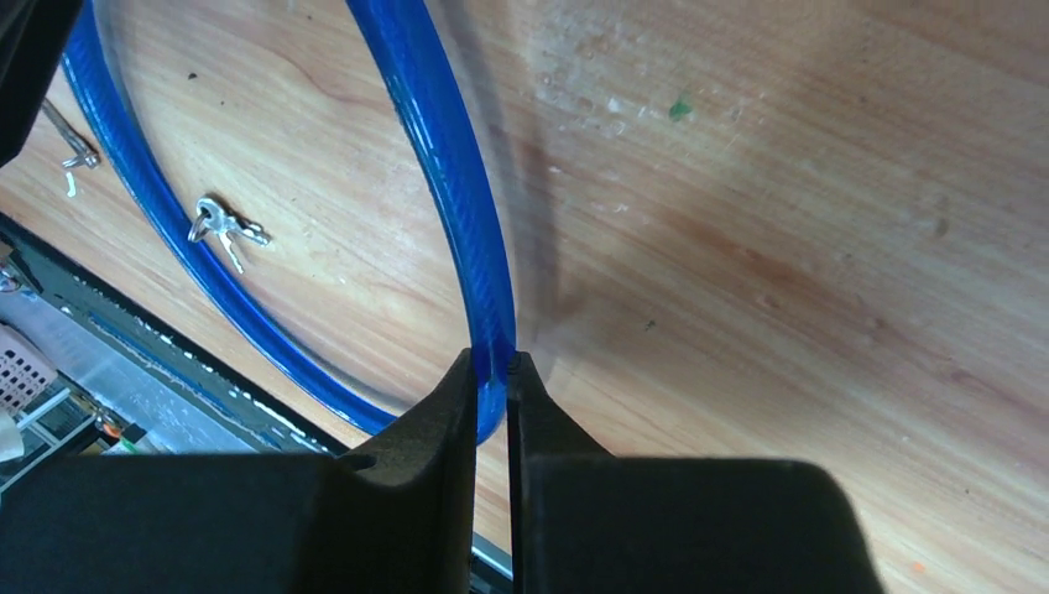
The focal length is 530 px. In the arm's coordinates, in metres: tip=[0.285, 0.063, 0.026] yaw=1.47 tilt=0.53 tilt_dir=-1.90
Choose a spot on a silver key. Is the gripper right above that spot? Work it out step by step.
Silver key: at (217, 222)
Going straight down, the gripper lands at: (522, 333)
Offset right in the picture ≈ -0.134 m
Offset up in the picture ≈ -0.005 m, ignoring height (the point only appears above the landing spot because of the viewpoint)
Picture right, in the arm's axes = (cos(yaw), sin(yaw)) = (cos(1.47), sin(1.47)) = (0.101, 0.995)
Picture up, in the arm's axes = (-sin(yaw), cos(yaw)) = (-0.995, 0.101)
Move = offset right * picture right + offset up * picture up = -0.134 * (0.101, 0.995) + (-0.005) * (-0.995, 0.101) = (-0.009, -0.134) m
New position = tip + move = (0.285, 0.063) + (-0.009, -0.134) = (0.276, -0.071) m
Length of the move = sqrt((-0.009)^2 + (-0.134)^2) = 0.134 m
Lined up (within 0.02 m)? 0.134 >= 0.02, so no
